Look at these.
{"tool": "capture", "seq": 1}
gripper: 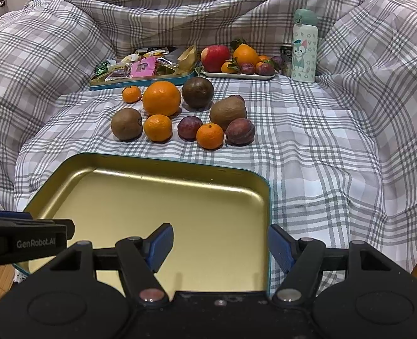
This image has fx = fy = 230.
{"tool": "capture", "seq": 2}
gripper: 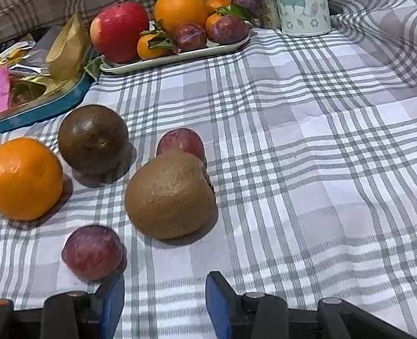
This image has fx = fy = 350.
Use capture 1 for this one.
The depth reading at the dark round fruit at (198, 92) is 41.2 cm.
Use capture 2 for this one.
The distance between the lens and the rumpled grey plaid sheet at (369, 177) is 24.0 cm.
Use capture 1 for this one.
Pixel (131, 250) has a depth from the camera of 8.2 cm.
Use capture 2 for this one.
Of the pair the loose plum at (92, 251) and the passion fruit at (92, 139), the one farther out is the passion fruit.
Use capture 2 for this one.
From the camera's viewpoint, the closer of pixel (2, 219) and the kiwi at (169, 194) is the kiwi at (169, 194).
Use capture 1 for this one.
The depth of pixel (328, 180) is 27.8 cm.
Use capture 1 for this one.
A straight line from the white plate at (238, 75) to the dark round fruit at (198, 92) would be 18.4 cm long.
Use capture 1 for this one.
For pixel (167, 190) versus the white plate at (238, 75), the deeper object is the white plate at (238, 75).
